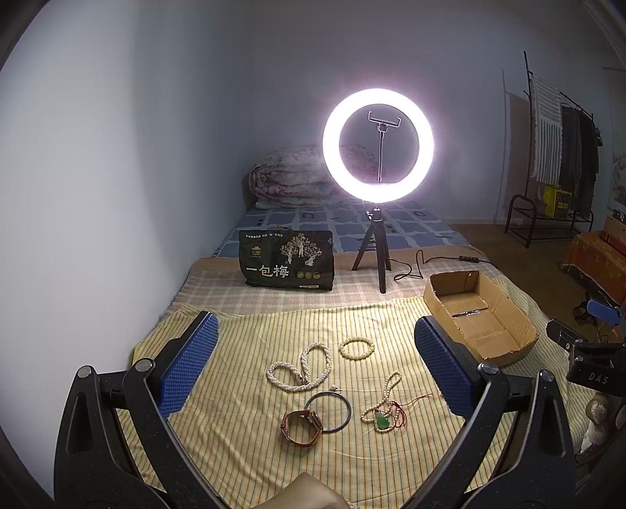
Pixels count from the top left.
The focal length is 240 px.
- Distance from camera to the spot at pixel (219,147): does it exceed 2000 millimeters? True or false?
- False
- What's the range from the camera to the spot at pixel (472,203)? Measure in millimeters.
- It's about 1865 millimeters away.
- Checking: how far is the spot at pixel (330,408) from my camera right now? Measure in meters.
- It's about 0.310 meters away.
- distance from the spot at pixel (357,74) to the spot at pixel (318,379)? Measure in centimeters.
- About 181.9 centimeters.
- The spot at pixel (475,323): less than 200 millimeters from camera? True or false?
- False
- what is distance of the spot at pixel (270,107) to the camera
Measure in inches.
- Depth: 58.9 inches.
